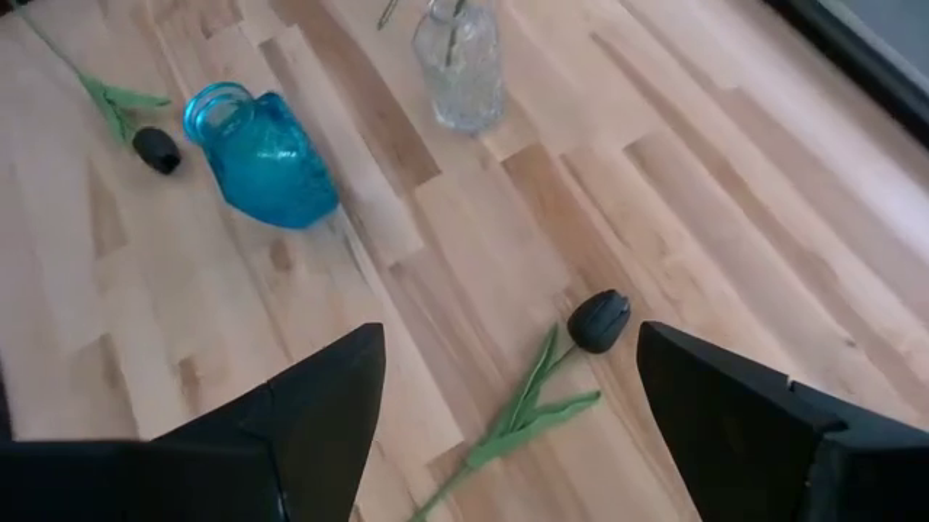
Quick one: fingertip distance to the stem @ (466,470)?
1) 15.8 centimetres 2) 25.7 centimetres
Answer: 2) 25.7 centimetres
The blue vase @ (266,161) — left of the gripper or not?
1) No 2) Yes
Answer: 2) Yes
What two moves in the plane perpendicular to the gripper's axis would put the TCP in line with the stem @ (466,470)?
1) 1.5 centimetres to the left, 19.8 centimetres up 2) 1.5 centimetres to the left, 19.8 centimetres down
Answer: 2) 1.5 centimetres to the left, 19.8 centimetres down
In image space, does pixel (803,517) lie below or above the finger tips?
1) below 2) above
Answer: 1) below
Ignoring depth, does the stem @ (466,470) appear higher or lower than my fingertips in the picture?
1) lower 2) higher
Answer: 1) lower
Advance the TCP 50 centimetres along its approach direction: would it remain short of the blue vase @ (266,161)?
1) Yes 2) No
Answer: 2) No
